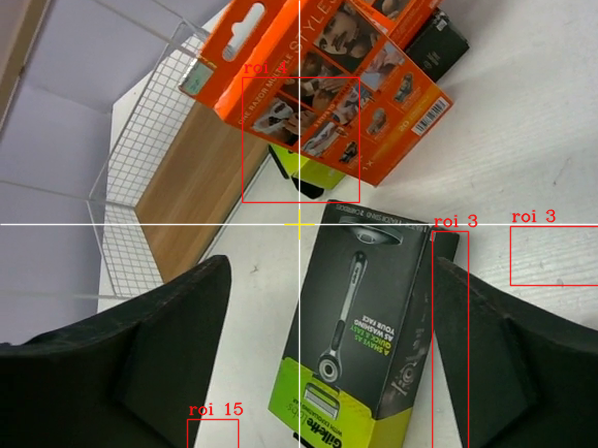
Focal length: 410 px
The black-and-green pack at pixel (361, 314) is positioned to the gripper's right.
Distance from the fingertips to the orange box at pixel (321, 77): 142 mm.
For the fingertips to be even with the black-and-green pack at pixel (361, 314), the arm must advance 48 mm.
